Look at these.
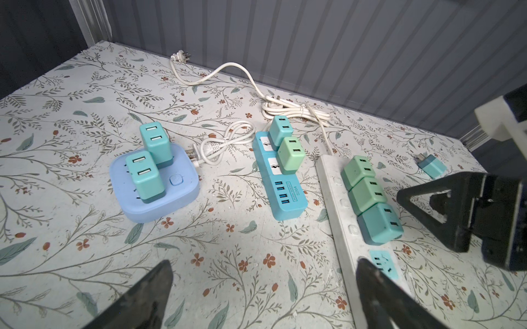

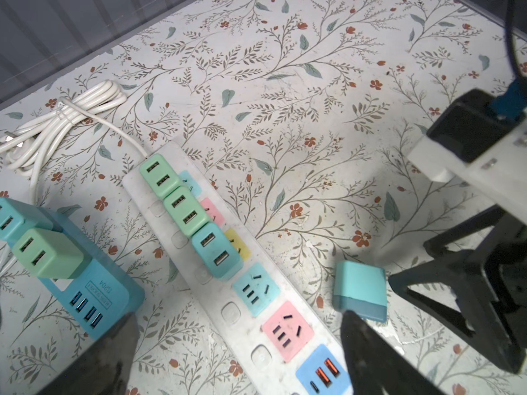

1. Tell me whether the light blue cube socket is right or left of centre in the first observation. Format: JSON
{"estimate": "right"}
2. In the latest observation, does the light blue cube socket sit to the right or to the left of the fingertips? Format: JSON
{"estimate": "right"}
